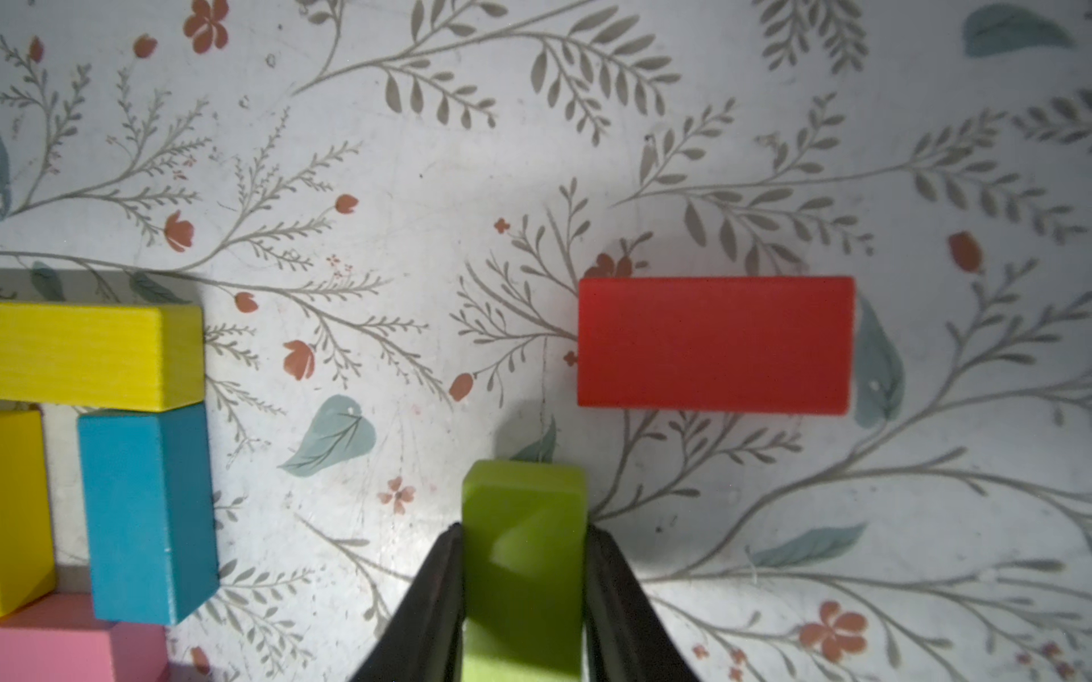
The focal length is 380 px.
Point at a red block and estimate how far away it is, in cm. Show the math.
Pixel: (714, 344)
Edge pixels: (578, 338), (853, 346)
Size in the image = sqrt((853 - 578)^2 + (346 - 338)^2) = 275 px
True size ≈ 6.0 cm
Depth = focal length * true size / size in the image = 380 * 6.0 / 275 = 8.3 cm
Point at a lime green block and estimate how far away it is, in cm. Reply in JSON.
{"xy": [522, 531], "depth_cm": 8.9}
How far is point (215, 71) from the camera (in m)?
0.118
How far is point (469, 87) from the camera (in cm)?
10.8
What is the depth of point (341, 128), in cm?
11.3
